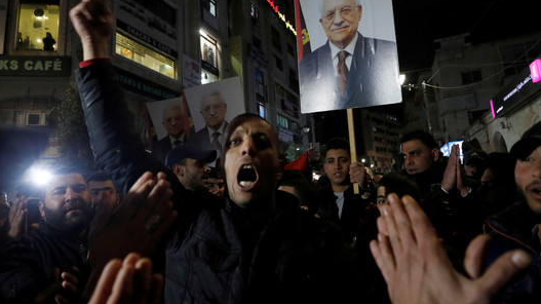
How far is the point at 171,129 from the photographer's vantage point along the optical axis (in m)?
8.32

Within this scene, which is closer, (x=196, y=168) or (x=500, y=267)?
(x=500, y=267)

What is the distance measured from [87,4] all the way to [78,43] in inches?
594

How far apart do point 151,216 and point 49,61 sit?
16249 millimetres

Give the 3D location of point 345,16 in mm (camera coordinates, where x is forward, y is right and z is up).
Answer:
(4868, 1068, 1965)

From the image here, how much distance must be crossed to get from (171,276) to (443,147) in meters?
30.7

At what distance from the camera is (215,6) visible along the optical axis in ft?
89.4

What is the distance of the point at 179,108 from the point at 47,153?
21.9ft

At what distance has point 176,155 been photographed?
15.6ft

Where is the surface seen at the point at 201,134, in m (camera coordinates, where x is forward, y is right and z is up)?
(7.36, -1.60, 0.41)

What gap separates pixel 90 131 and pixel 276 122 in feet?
103

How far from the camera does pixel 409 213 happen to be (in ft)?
4.92

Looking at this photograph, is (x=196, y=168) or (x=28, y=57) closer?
(x=196, y=168)

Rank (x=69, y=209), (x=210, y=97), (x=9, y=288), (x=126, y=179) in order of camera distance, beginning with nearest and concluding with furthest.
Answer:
(x=126, y=179) → (x=9, y=288) → (x=69, y=209) → (x=210, y=97)

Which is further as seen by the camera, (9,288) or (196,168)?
(196,168)

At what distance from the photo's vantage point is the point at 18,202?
4.29m

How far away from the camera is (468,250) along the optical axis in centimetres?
123

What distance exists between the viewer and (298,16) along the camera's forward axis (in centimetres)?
539

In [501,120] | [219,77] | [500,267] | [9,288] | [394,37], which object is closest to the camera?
[500,267]

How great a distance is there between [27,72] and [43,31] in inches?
110

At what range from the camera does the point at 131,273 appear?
35.9 inches

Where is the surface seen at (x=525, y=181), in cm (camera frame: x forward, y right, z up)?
(245, 178, -21)

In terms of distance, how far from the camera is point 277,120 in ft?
110
